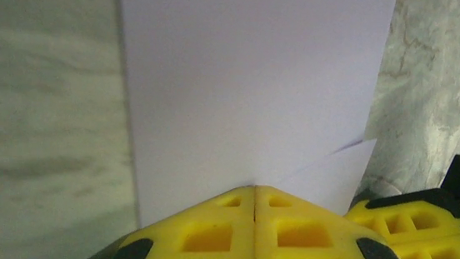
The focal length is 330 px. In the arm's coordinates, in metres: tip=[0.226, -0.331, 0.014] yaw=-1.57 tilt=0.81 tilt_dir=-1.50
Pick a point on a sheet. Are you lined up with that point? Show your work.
Sheet: at (260, 31)
Going straight down, the gripper lands at: (247, 201)
Gap right in the picture ≈ 0.004 m
Gap up in the picture ≈ 0.050 m
Picture right, in the arm's axes = (cos(yaw), sin(yaw)) = (cos(-1.57), sin(-1.57)) = (0.001, -1.000)
Picture up, in the arm's axes = (-sin(yaw), cos(yaw)) = (1.000, 0.001)
Move = gap right · picture right + gap up · picture up = 0.004 · (0.001, -1.000) + 0.050 · (1.000, 0.001) = (0.050, -0.004) m
Target = tip + move = (0.226, -0.331) + (0.050, -0.004) = (0.276, -0.335) m
Distance to move = √(0.050² + (-0.004)²) = 0.050 m
Lined up (within 0.02 m)? 0.050 ≥ 0.02, so no
